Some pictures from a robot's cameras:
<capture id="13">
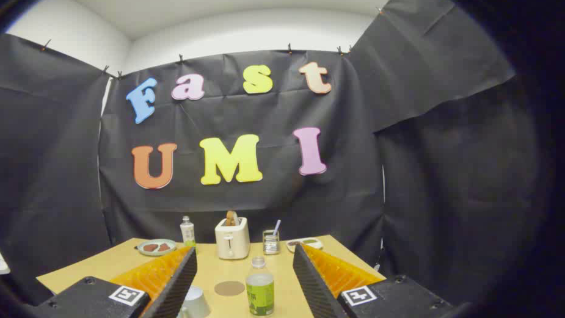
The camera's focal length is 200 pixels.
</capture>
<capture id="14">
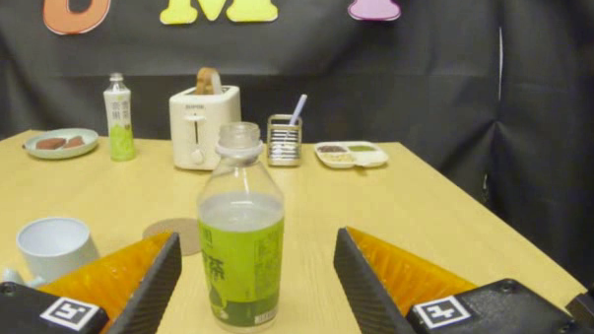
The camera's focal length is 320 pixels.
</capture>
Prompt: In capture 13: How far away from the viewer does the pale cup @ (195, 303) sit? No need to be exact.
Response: About 29 cm.

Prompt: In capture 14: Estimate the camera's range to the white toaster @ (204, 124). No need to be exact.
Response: It's 56 cm away.

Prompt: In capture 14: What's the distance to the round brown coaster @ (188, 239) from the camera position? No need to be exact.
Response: 38 cm, roughly.

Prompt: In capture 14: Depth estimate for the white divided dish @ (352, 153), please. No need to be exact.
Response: Somewhere near 70 cm.

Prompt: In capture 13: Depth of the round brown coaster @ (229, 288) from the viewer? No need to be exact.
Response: That's 46 cm.

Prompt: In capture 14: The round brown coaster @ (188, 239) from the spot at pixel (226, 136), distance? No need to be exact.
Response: That's roughly 26 cm.

